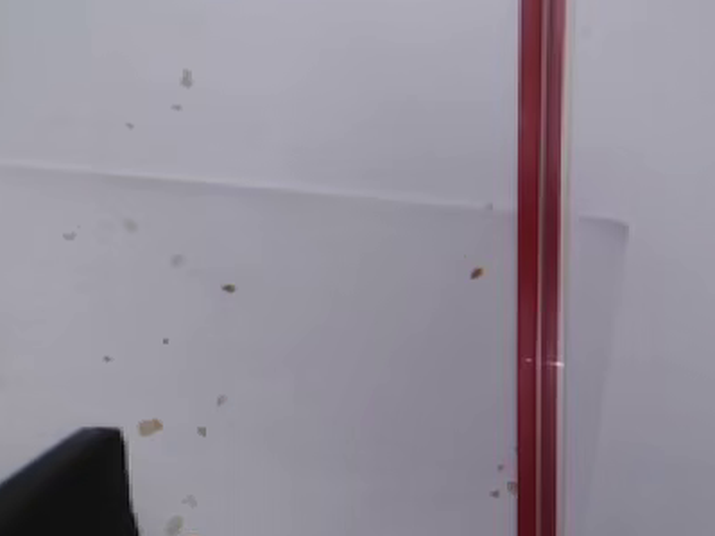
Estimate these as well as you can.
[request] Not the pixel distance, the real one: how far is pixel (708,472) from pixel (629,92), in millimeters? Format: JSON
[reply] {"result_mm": 99}
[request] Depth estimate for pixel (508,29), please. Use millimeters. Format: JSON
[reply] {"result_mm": 202}
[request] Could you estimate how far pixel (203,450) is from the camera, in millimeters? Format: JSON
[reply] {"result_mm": 233}
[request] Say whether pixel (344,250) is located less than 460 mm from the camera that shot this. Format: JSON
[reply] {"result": true}
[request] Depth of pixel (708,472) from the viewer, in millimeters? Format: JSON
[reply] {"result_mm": 219}
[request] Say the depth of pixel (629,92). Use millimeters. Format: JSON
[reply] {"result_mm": 202}
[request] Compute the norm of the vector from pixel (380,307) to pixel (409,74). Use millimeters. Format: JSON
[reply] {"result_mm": 58}
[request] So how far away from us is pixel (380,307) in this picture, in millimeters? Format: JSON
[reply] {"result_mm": 219}
